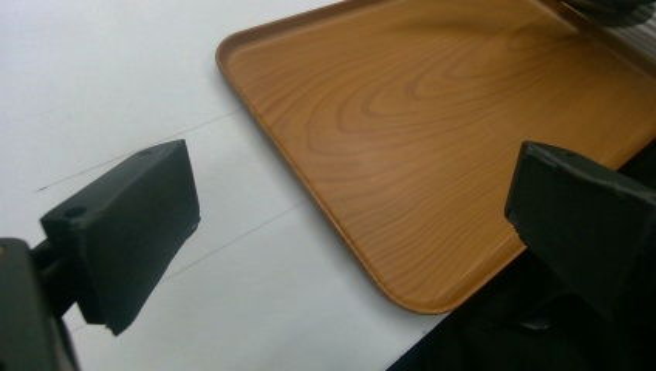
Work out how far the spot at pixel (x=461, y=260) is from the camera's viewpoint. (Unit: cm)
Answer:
Approximately 21.2 centimetres.
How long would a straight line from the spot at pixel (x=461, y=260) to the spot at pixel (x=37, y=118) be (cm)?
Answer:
29.9 centimetres
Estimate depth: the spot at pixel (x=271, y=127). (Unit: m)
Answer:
Looks like 0.249 metres.
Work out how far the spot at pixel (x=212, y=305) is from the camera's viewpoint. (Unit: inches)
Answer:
About 7.1 inches from the camera.
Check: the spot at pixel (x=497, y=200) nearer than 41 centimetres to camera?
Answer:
yes
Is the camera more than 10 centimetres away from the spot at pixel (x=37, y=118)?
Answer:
yes
